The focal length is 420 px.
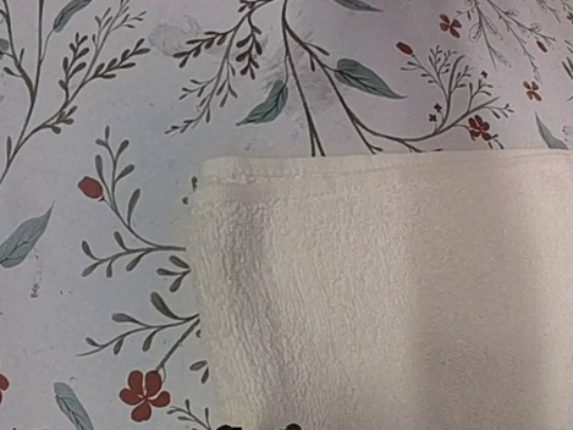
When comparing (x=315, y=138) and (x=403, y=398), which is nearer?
(x=403, y=398)

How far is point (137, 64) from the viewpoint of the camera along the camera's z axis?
0.516ft

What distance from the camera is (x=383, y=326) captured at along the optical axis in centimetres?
14.1

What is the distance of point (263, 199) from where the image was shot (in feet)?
0.477

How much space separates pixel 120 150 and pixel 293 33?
0.293 feet

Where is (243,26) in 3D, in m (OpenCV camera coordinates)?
(-0.017, -0.082, 0.168)

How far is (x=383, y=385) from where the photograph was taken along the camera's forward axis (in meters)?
0.136

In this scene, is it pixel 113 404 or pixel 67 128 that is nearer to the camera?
pixel 113 404

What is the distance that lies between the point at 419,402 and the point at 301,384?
0.046 metres

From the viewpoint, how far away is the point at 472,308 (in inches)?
5.84

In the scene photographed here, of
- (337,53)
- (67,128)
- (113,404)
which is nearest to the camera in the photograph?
(113,404)

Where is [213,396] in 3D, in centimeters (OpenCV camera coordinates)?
(-2.5, 6.3, 13.3)

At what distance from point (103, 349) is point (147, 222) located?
4.8cm

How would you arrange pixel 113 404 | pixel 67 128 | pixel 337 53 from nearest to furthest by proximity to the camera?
1. pixel 113 404
2. pixel 67 128
3. pixel 337 53

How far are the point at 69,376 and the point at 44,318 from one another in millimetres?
23

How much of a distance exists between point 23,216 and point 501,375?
0.197m

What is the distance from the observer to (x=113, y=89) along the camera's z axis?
0.502 ft

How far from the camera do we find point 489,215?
159mm

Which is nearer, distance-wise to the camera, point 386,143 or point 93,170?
point 93,170

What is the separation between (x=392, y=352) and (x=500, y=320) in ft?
0.162

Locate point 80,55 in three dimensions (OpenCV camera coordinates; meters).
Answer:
(-0.087, -0.069, 0.155)

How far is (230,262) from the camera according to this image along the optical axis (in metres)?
0.138

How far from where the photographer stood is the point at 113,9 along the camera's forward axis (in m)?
0.162
